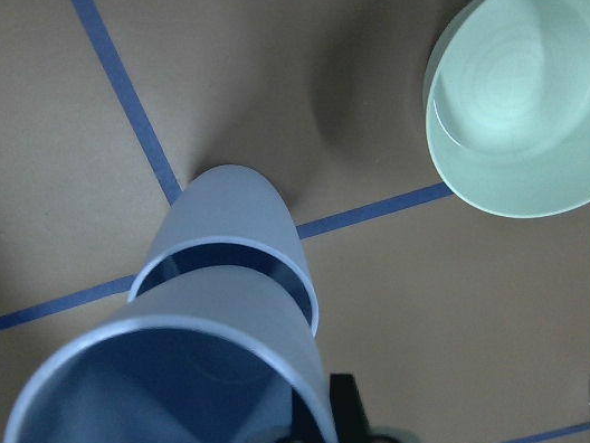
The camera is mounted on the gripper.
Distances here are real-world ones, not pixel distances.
**I'd like to know the distance between the spot at pixel (x=205, y=163) and the spot at pixel (x=276, y=27). A rough figure will do. Say it as you would aloud.**
eight centimetres

**Could you estimate how far the spot at pixel (x=65, y=307) is from the camera? A rough figure will do. Say it as you would aloud.**
thirty-three centimetres

**Depth-wise, how much farther is the spot at pixel (x=205, y=163) than the spot at pixel (x=285, y=416)? A rough figure will do. Say it as you would aloud.**
nine centimetres

**I'm trying to tell which is farther from the camera, the spot at pixel (x=297, y=144) or the spot at pixel (x=397, y=282).**
the spot at pixel (x=397, y=282)

**What depth would a depth sensor at the camera report for the spot at pixel (x=476, y=86)? A rough figure will do. Say it as you would aloud.**
twenty-seven centimetres

**Estimate the camera's range to the spot at pixel (x=276, y=27). A rough figure will do. Say it as you would aloud.**
twenty-six centimetres

